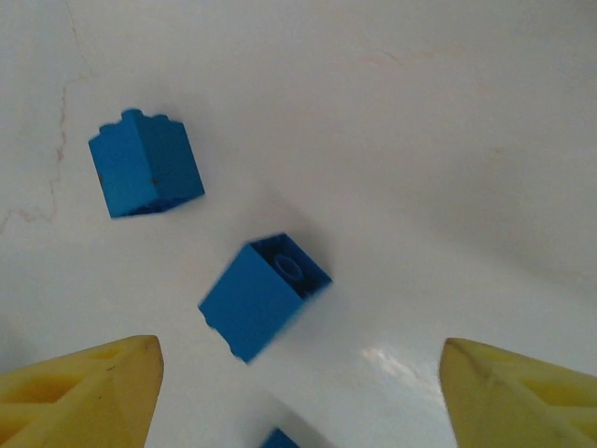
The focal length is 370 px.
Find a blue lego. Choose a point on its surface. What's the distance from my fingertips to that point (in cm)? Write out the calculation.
Where the fingertips would meet: at (302, 355), depth ≈ 9.4 cm
Blue lego: at (142, 154), depth ≈ 15.5 cm
Forward = object depth - fingertip depth = 15.5 - 9.4 = 6.1 cm
Right of the fingertips ≈ -6.7 cm
Down from the fingertips ≈ -6.3 cm
Distance = sqrt(forward^2 + right^2 + down^2) = sqrt(6.1^2 + (-6.7)^2 + (-6.3)^2) = 11.0 cm
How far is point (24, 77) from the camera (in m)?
0.232
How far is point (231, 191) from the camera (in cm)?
17.5
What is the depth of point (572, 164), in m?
0.119
